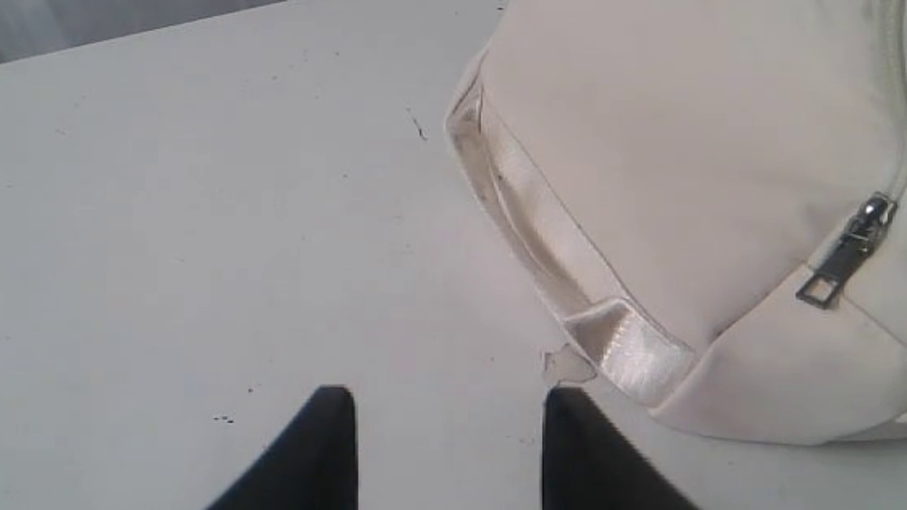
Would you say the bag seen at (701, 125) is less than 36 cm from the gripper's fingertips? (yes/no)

Yes

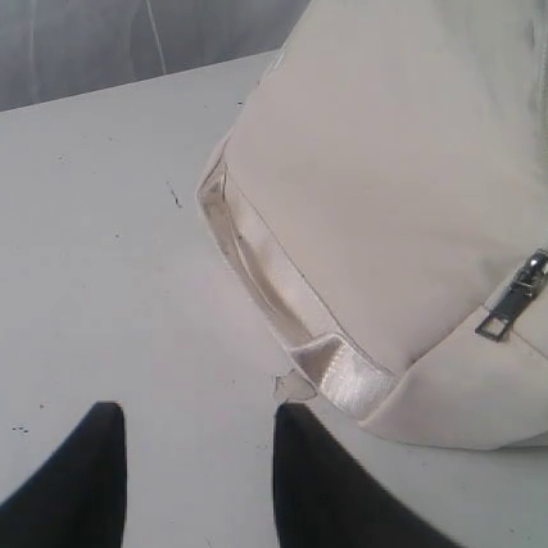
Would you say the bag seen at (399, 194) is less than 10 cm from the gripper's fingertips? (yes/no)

No

